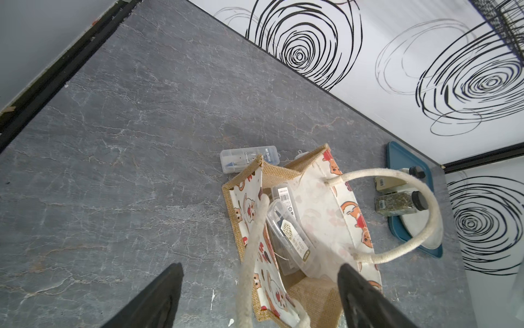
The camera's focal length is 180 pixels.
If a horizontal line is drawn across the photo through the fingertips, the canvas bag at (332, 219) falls above it.
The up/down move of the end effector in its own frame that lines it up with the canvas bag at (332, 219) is 12.8 cm down.
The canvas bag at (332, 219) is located 24.9 cm from the end effector's fingertips.
